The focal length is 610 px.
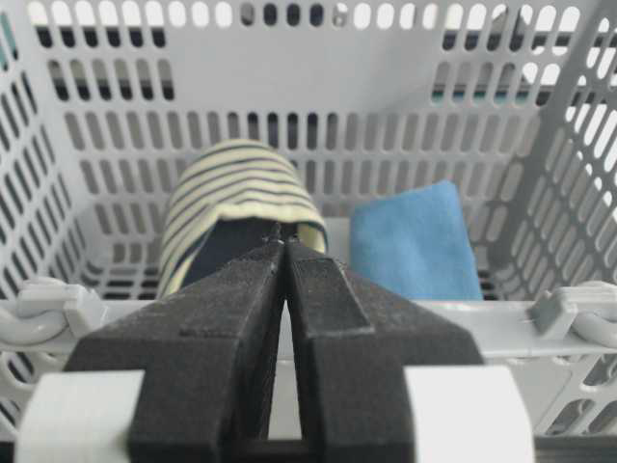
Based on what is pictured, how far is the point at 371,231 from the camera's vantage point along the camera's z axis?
444 mm

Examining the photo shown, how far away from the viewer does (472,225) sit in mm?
599

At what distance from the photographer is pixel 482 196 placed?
1.885 ft

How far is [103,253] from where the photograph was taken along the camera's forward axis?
0.61m

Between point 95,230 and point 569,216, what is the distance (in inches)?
16.74

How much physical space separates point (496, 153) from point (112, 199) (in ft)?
1.17

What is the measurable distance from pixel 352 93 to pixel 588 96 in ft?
0.59

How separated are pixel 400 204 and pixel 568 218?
0.13 metres

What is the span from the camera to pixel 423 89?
1.646ft

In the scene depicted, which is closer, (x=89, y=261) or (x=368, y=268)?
(x=368, y=268)

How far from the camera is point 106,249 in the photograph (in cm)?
61.4

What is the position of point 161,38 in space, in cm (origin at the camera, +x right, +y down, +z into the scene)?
(-10.8, -15.0, 48.5)

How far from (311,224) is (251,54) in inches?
5.92

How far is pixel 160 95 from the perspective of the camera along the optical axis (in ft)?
1.64

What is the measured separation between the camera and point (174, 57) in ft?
1.56

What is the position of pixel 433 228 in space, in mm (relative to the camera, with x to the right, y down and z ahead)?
(96, 1, 435)

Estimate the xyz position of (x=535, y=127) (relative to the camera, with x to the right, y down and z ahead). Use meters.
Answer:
(0.206, -0.086, 0.531)

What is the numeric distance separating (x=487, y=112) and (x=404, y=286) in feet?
0.68

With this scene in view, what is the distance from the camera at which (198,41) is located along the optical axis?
468 mm
